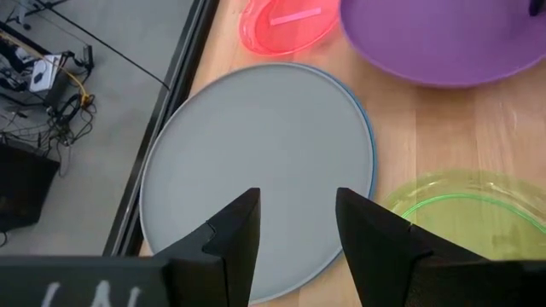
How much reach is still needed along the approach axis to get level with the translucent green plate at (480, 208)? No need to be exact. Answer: ~9 cm
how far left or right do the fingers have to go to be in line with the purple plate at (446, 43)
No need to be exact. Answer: 16 cm to the right
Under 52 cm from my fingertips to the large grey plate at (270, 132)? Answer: Yes
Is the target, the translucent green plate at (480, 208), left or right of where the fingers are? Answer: Right
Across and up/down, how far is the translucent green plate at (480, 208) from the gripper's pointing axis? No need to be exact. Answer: 15 cm to the right, then 6 cm down
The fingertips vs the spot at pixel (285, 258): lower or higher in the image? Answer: Higher
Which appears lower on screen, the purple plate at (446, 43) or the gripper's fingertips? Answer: The gripper's fingertips
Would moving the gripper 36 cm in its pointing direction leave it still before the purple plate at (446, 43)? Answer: No
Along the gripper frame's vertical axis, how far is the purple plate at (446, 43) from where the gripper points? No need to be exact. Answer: 7 cm up
